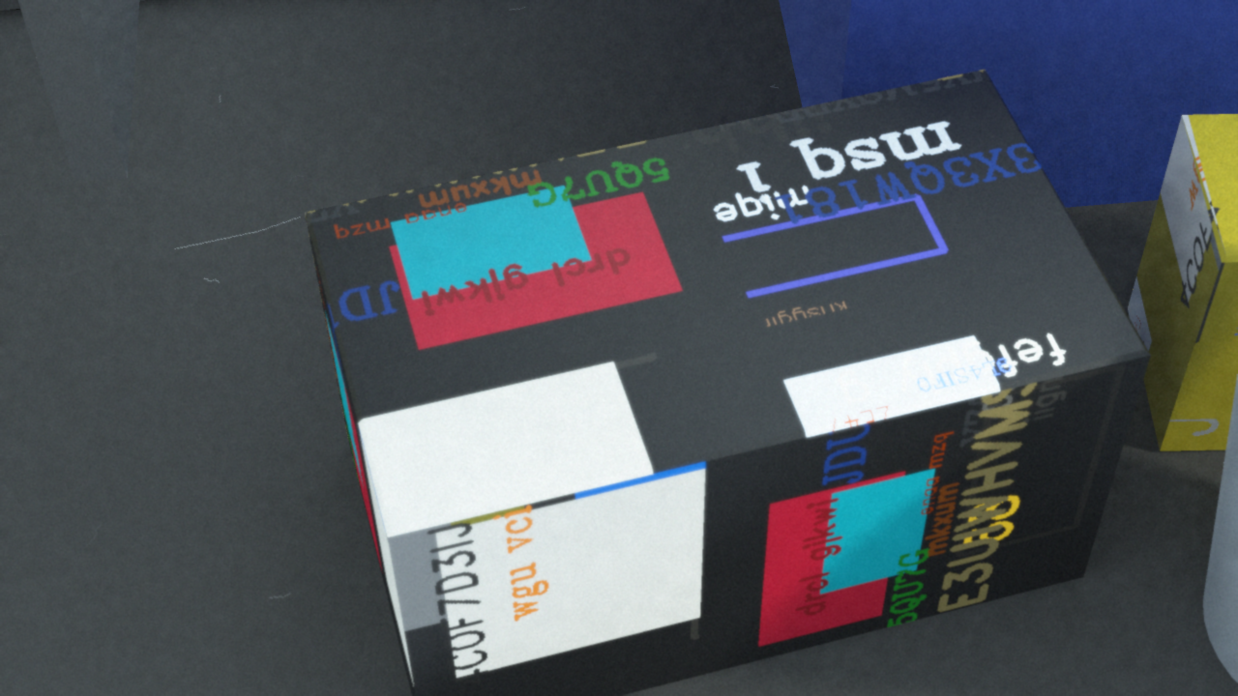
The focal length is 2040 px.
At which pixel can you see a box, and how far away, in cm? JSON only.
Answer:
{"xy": [723, 391], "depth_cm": 32.7}

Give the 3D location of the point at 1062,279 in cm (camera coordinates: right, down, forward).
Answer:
(7.4, -1.1, 34.1)

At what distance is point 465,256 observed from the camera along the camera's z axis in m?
0.346

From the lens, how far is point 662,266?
0.344 meters

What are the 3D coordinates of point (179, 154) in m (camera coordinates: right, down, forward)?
(-0.098, -0.043, 0.457)

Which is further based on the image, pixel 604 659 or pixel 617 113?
pixel 617 113

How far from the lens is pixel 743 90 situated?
0.468 meters

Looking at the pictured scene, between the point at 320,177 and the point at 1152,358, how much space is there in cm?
18.3

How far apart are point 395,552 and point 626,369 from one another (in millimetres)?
48

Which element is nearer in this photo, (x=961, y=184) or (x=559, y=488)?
(x=559, y=488)

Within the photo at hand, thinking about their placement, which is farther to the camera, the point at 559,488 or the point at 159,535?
the point at 159,535

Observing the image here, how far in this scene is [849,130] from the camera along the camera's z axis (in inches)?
14.33

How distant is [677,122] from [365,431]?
162mm

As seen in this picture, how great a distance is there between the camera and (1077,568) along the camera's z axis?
1.247 feet

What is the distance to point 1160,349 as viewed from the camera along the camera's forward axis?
1.311 ft

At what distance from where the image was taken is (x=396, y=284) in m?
0.342

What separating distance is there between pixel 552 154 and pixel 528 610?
0.480 feet

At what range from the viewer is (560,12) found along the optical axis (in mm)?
486
